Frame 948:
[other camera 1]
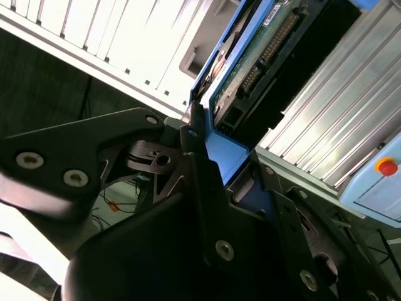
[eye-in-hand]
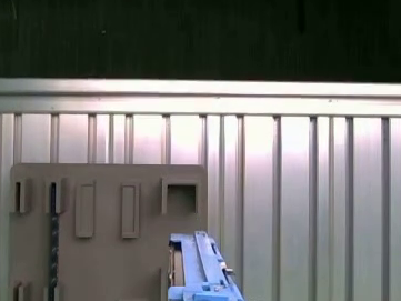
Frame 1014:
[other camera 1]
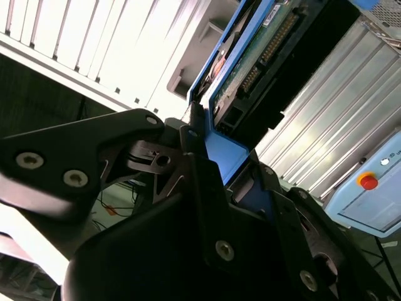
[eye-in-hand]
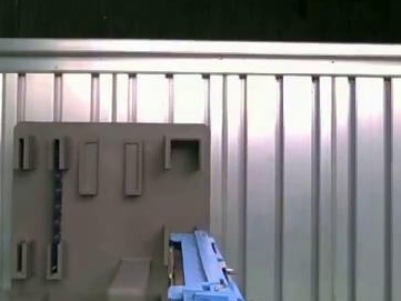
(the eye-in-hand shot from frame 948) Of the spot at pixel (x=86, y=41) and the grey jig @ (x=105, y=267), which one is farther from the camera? I'd go with the spot at pixel (x=86, y=41).
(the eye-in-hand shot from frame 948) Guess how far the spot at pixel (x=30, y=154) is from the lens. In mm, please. It's about 459 millimeters away.
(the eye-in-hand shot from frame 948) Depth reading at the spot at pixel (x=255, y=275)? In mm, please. Looks like 474 millimeters.
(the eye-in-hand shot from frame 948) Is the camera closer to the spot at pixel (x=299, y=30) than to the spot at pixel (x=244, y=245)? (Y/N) N
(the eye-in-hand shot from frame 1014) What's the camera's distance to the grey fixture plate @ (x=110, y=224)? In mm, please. Roughly 455 millimeters.
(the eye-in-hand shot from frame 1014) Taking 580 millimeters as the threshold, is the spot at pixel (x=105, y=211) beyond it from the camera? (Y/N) N
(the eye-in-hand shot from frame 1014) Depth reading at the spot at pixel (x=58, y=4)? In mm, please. Approximately 1266 millimeters.
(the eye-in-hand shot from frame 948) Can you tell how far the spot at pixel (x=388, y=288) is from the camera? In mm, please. Close to 484 millimeters.
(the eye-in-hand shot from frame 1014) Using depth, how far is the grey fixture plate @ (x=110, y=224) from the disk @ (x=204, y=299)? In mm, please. Best guess: 332 millimeters.
